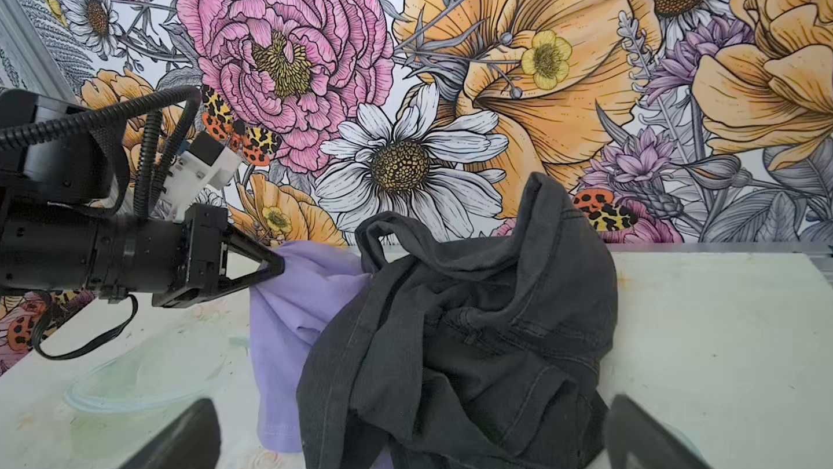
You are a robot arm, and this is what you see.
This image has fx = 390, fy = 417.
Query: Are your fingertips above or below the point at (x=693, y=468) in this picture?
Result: above
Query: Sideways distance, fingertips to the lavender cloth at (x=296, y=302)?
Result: left by 111 millimetres
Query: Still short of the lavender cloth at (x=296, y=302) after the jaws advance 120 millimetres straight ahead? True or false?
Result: true
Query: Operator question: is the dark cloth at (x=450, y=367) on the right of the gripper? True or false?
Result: true
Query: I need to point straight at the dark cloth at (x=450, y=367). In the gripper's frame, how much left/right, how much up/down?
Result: right by 38 millimetres; down by 193 millimetres
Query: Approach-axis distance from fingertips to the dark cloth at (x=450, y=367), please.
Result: roughly 181 millimetres
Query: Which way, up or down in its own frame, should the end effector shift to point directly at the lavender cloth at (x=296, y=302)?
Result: down
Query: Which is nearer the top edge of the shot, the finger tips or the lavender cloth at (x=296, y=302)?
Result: the lavender cloth at (x=296, y=302)
